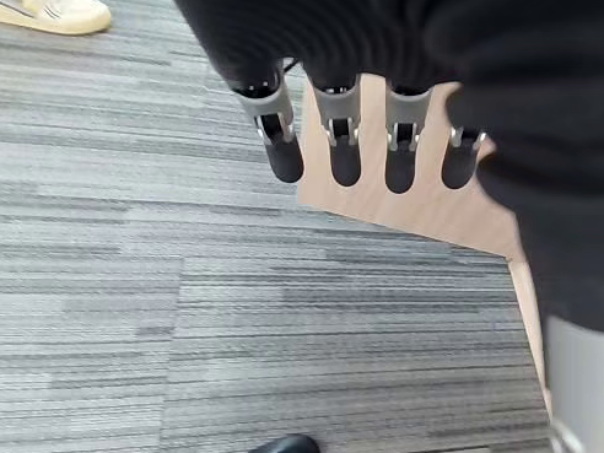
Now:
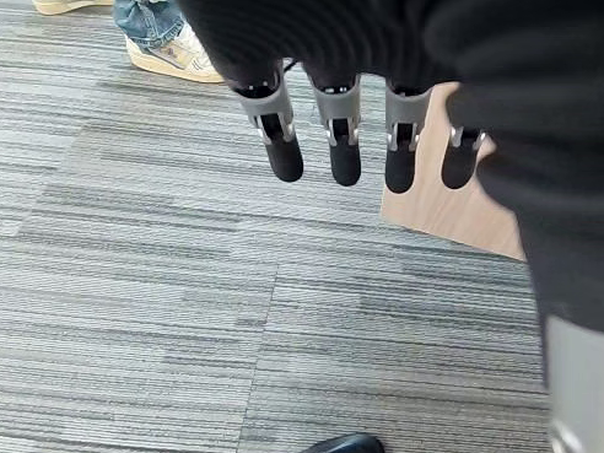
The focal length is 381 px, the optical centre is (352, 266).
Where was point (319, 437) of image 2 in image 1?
[249, 446]
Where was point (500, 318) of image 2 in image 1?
[424, 299]
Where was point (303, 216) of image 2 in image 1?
[207, 201]
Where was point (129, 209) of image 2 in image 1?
out of view
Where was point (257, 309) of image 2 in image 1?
[161, 315]
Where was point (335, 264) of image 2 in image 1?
[250, 255]
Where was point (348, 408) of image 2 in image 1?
[277, 410]
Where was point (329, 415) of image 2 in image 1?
[257, 421]
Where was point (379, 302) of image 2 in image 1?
[303, 293]
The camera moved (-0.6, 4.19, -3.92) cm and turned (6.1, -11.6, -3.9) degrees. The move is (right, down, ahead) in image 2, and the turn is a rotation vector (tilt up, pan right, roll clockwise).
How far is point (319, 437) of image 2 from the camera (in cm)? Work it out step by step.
Match in image 1: (249, 446)
Lens distortion: small
Without the rotation = (249, 446) rotated by (-6.1, 11.6, 3.9) degrees = (312, 485)
Disparity in y = 485 − 437 = 48 px
Pixels from centre = 485 − 266 = 219 px
Depth = (focal length × move down − pixels from centre × move ahead) ÷ disparity = (381 × 4.19 − 219 × (-3.92)) ÷ 48 = (1596.39 − (-858.48)) ÷ 48 = 2454.87 ÷ 48 = 51.1 cm
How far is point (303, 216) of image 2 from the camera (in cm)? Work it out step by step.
Match in image 1: (207, 201)
Lens distortion: small
Without the rotation = (207, 201) rotated by (-6.1, 11.6, 3.9) degrees = (294, 238)
Disparity in y = 238 − 216 = 22 px
Pixels from centre = 238 − 266 = -28 px
Depth = (focal length × move down − pixels from centre × move ahead) ÷ disparity = (381 × 4.19 − (-28) × (-3.92)) ÷ 22 = (1596.39 − 109.76) ÷ 22 = 1486.63 ÷ 22 = 67.6 cm
